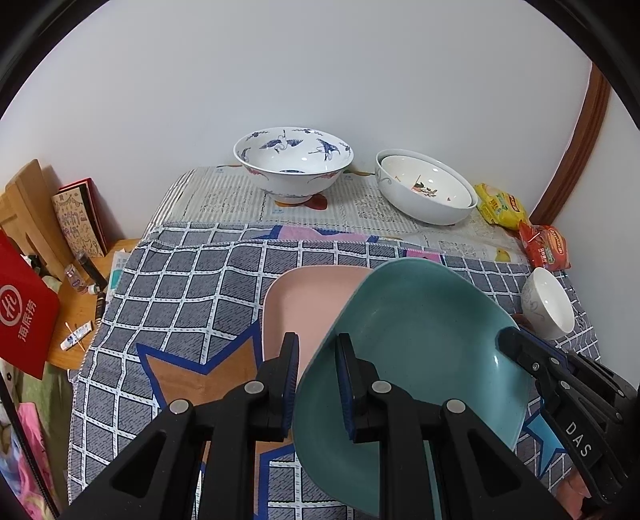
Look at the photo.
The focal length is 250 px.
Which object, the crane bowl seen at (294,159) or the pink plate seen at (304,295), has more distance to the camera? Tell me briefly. The crane bowl is the more distant one.
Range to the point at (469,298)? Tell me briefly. I'd estimate 14.0 centimetres.
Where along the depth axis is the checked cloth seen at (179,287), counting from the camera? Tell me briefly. Somewhere near 24.7 centimetres.
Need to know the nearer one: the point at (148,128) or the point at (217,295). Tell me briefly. The point at (217,295) is nearer.
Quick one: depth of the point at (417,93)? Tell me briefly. About 33.6 centimetres.
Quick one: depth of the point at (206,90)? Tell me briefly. 31.0 centimetres or so.
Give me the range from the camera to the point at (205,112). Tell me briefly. Somewhere near 34.2 centimetres.
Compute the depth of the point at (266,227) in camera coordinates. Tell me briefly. I'd say 31.8 centimetres.
